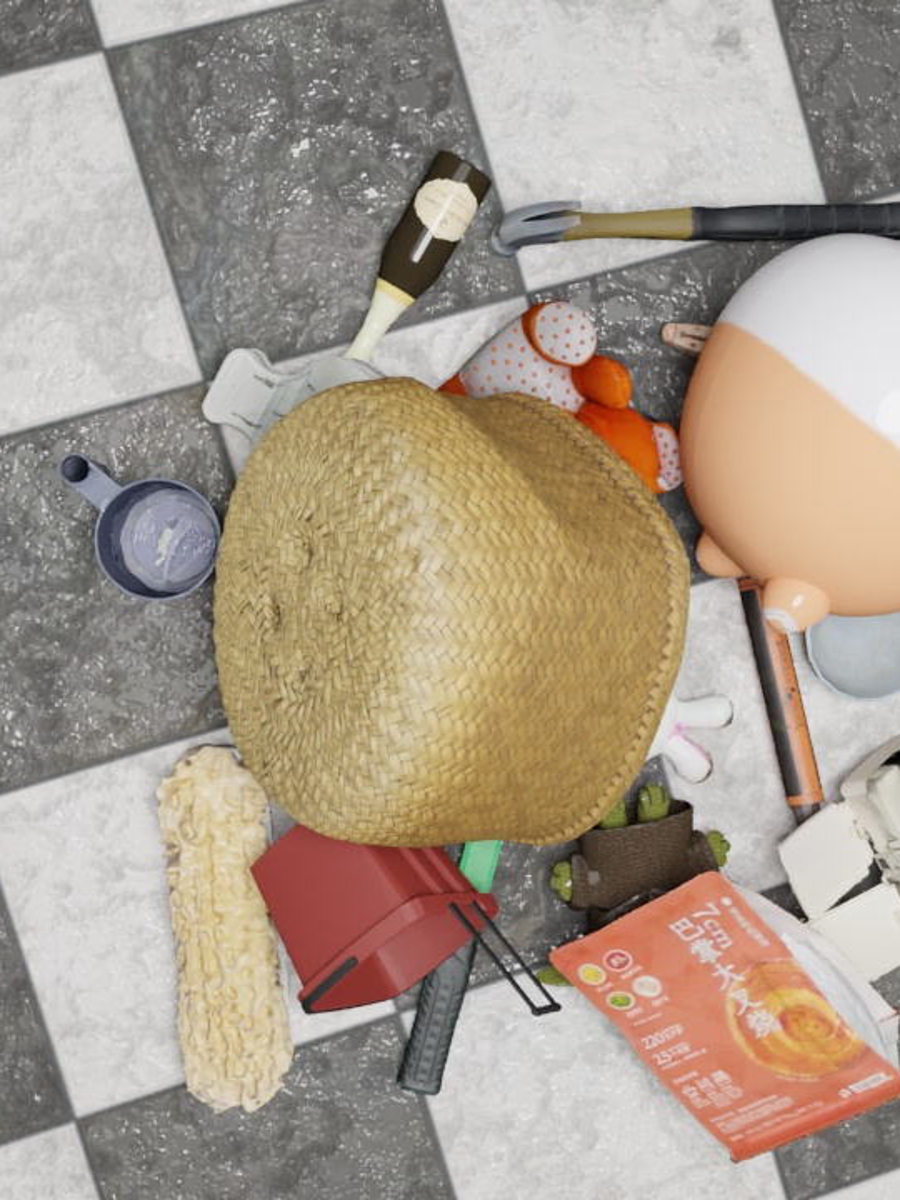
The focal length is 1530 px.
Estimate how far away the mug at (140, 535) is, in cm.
108.1
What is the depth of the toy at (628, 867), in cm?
115.5
